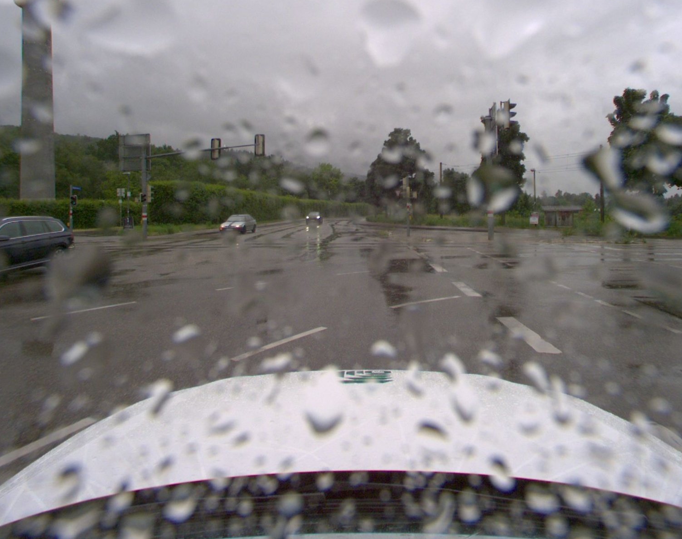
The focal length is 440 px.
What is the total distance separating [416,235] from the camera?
25120 millimetres

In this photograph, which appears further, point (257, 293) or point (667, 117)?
point (667, 117)

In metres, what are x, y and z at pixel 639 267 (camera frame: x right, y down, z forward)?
(7.41, -0.06, 10.94)

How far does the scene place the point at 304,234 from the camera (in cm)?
2830

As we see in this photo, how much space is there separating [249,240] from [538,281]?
1591 cm

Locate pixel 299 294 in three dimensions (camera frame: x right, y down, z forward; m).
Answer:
(-0.75, 0.41, 8.07)

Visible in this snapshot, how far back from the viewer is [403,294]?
803 cm

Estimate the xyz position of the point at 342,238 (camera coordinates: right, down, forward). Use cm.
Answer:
(6, -171, 2341)

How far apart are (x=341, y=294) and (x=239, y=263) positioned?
5763 mm

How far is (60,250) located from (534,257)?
1349cm

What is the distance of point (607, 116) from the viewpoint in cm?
2920

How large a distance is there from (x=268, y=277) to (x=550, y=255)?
29.5 ft

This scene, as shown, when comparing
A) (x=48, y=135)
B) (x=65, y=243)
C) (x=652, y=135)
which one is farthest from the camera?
(x=48, y=135)

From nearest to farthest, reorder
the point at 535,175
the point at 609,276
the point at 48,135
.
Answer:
the point at 609,276
the point at 535,175
the point at 48,135

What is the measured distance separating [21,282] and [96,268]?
1999 mm

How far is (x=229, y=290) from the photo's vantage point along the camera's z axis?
28.3 ft

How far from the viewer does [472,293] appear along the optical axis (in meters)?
7.97

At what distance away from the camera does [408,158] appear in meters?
40.9

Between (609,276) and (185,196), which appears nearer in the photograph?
(609,276)

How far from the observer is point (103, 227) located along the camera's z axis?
1666 inches

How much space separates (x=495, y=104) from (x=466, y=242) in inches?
277

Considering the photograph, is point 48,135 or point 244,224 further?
point 48,135

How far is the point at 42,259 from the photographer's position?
1127 centimetres
